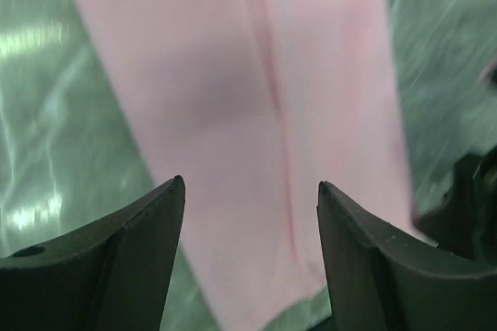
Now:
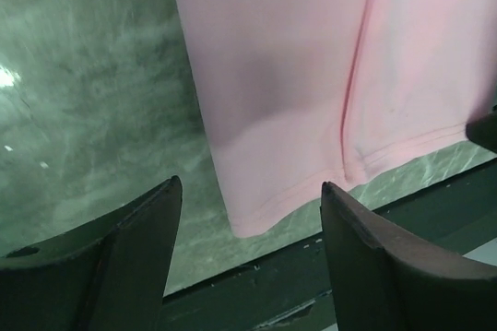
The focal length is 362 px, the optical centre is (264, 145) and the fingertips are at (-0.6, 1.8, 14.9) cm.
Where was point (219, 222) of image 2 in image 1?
out of view
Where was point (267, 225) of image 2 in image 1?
out of view
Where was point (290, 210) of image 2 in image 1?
[272, 317]
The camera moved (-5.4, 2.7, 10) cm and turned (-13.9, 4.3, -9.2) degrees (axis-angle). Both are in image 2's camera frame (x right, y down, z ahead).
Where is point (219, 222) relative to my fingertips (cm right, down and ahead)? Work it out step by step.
In image 1: out of view, so can't triangulate
Depth by eye ≈ 22.5 cm
Right of the camera = (x - centre x) · depth / focal length = (219 - 264) · 22.5 / 362 = -2.8 cm
Down from the camera = (y - centre y) · depth / focal length = (222 - 145) · 22.5 / 362 = 4.8 cm
Offset = (right, down, depth) - fingertips = (-2.8, 4.8, 22.5) - (-0.6, 1.8, 14.9) = (-2.2, 3.0, 7.6) cm
If I closed now, would that point be between the fingertips? no
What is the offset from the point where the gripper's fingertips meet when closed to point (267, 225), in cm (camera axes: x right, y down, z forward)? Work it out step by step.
In image 1: out of view, so can't triangulate
Depth by eye ≈ 23.0 cm
Right of the camera = (x - centre x) · depth / focal length = (267 - 264) · 23.0 / 362 = 0.2 cm
Down from the camera = (y - centre y) · depth / focal length = (225 - 145) · 23.0 / 362 = 5.1 cm
Offset = (right, down, depth) - fingertips = (0.2, 5.1, 23.0) - (-0.6, 1.8, 14.9) = (0.8, 3.3, 8.1) cm
If I closed now, would that point be between the fingertips? no
